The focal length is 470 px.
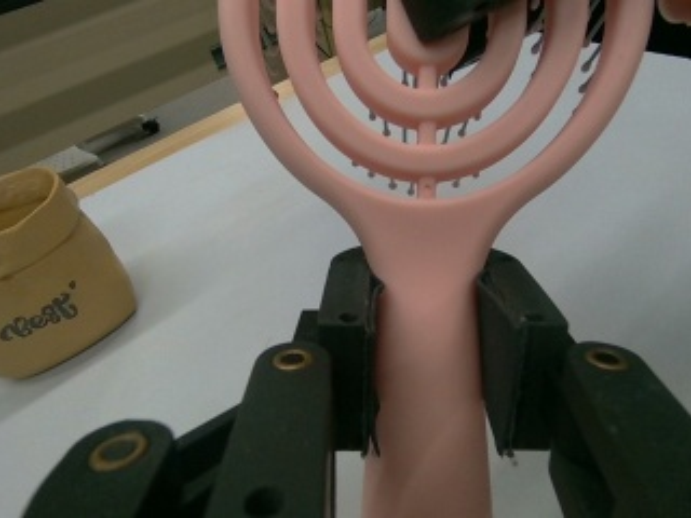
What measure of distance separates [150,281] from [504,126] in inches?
10.17

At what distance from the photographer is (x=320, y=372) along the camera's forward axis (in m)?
0.07

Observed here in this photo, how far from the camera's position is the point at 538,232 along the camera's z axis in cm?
23.8

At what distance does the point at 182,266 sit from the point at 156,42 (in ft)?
4.19

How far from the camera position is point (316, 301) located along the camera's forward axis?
0.791 feet

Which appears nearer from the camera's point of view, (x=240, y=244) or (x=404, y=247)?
(x=404, y=247)

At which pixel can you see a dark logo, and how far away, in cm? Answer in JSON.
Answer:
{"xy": [42, 320], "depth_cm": 23.0}

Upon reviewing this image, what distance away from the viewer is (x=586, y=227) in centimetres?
23.3

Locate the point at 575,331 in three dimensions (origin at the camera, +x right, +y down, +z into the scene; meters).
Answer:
(0.096, 0.030, 0.191)

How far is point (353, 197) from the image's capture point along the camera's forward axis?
0.271ft

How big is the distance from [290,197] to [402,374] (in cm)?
24.8

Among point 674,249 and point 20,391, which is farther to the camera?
point 20,391

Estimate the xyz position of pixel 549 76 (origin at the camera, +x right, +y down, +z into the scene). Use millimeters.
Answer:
(32, -29, 72)

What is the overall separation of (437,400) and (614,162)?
243 mm

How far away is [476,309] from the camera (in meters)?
0.08

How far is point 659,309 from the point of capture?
189mm

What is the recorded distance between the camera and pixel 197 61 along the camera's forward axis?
1.41m

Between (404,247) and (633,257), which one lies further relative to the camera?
(633,257)
